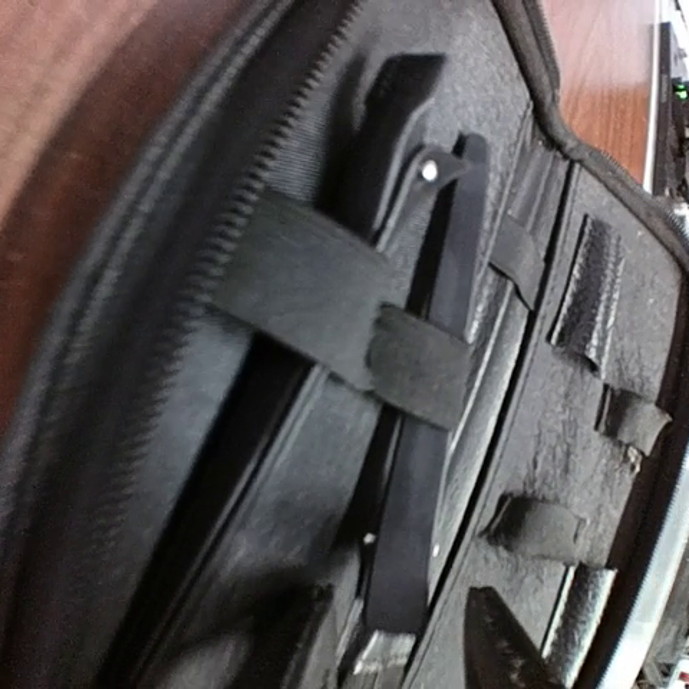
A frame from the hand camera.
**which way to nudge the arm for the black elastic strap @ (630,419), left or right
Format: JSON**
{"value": "right"}

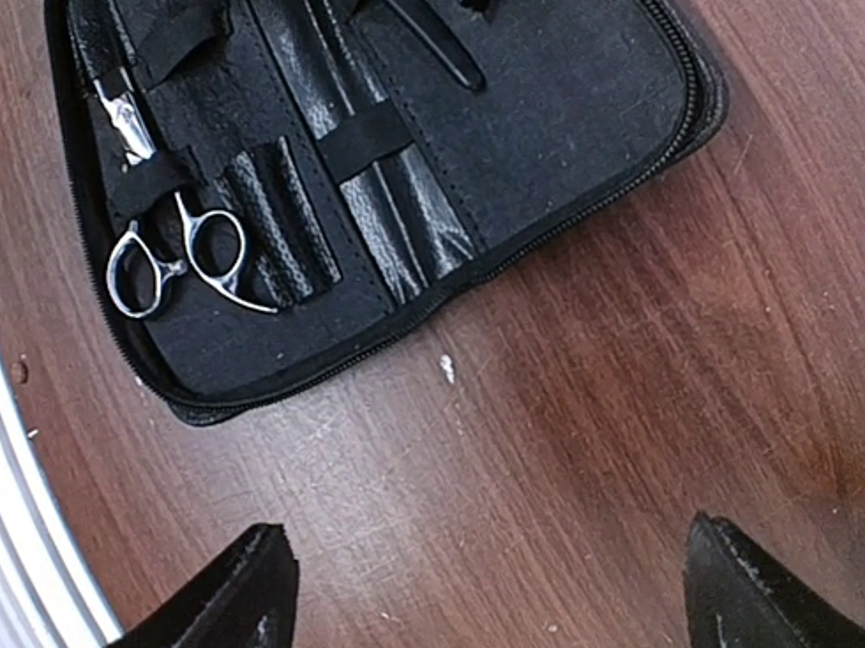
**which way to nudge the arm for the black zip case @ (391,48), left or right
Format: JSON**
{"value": "left"}

